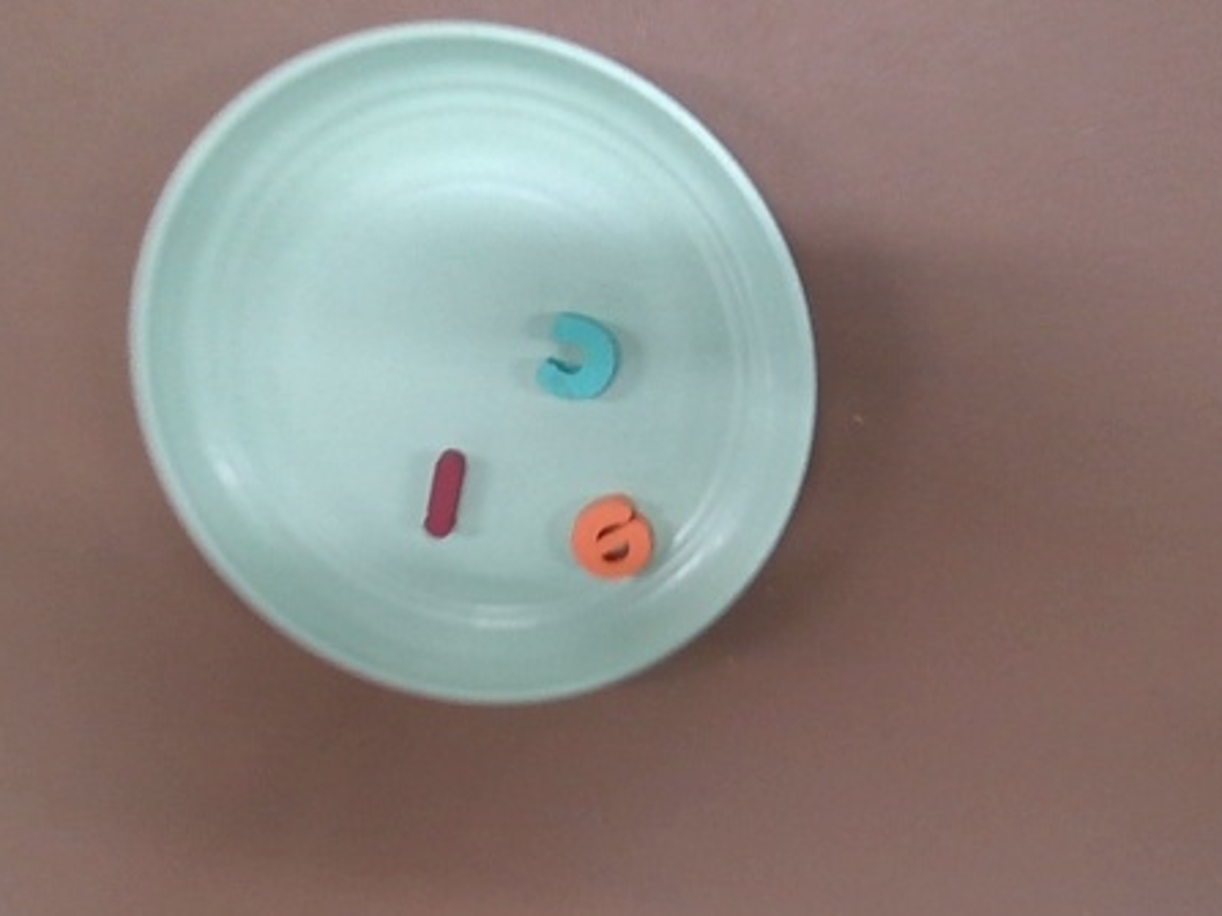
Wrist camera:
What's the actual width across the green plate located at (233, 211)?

Close to 19.8cm.

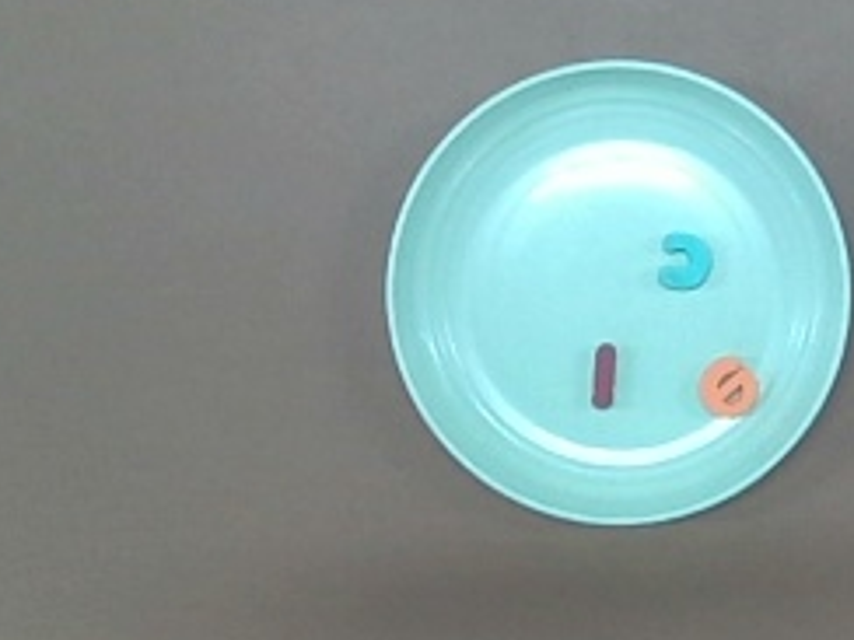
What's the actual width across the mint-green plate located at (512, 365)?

Close to 19.8cm.

